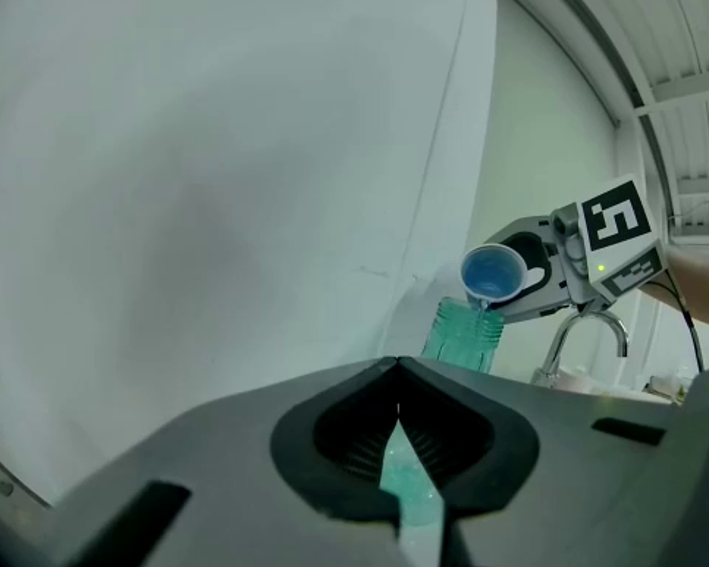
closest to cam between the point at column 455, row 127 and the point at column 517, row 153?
The closer one is the point at column 455, row 127.
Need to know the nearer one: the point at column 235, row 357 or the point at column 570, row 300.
The point at column 570, row 300, it seems.
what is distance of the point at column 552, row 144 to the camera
It's about 52.1 centimeters away.
